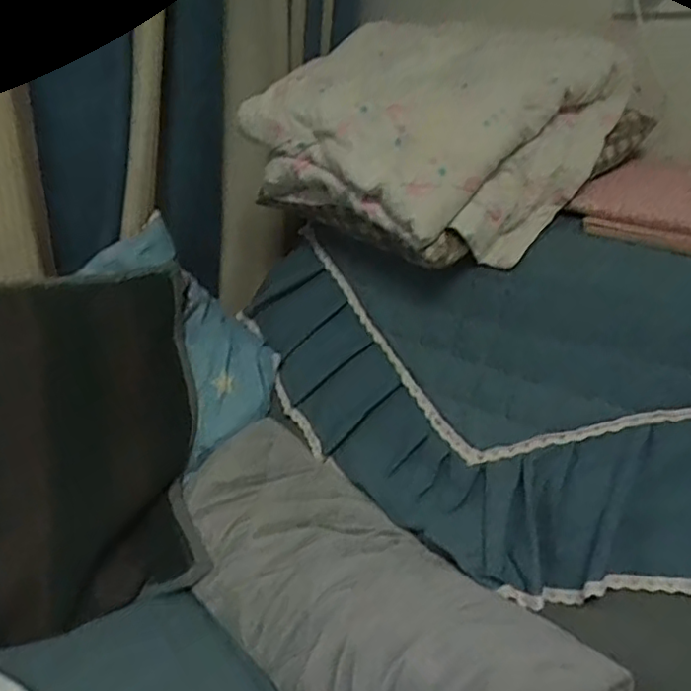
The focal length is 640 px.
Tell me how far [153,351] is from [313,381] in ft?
0.70

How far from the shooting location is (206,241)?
3.388 feet

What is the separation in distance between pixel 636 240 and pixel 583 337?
0.361 ft

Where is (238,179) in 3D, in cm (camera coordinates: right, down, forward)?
(-17.3, -26.8, 103.4)

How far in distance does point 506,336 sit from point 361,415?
0.697 ft

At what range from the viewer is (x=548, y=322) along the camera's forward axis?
2.224 ft

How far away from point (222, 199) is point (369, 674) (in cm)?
74.5

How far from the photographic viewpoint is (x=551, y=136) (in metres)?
0.72

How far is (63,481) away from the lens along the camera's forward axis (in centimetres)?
72.6

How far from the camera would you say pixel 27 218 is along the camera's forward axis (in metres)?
0.82

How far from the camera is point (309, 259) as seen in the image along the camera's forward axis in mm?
905

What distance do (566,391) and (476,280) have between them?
161 millimetres

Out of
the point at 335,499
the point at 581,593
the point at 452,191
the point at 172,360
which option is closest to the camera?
the point at 581,593

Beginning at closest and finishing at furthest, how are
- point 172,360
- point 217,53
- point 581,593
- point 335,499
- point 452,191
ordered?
point 581,593, point 452,191, point 335,499, point 172,360, point 217,53

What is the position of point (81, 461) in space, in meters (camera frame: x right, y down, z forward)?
(-0.305, 0.134, 0.740)

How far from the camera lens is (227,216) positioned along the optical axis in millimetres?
1065

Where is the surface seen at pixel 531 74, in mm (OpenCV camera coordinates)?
(211, -307, 725)

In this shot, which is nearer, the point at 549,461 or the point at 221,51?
the point at 549,461

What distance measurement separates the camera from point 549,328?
0.68 meters

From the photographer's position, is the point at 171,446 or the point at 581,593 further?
the point at 171,446

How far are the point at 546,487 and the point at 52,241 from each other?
2.449 feet

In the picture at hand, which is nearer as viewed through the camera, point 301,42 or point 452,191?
point 452,191

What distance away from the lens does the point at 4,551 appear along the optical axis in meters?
0.68
